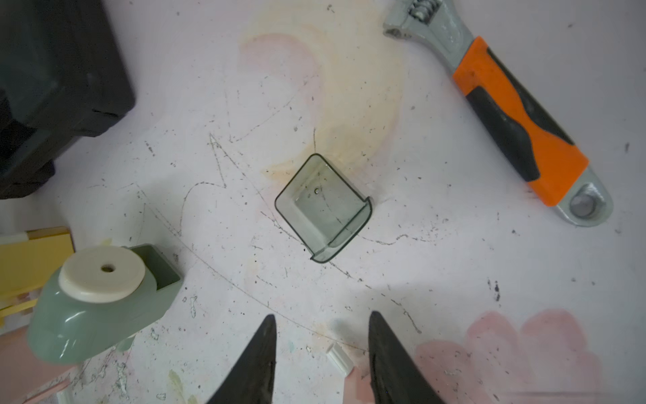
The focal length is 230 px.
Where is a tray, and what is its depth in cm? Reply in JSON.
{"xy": [323, 206], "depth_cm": 18.3}
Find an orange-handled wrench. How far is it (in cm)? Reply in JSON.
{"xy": [507, 115], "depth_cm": 13.3}
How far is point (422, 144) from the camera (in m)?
0.160
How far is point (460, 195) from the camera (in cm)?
15.5
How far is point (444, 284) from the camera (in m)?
0.160
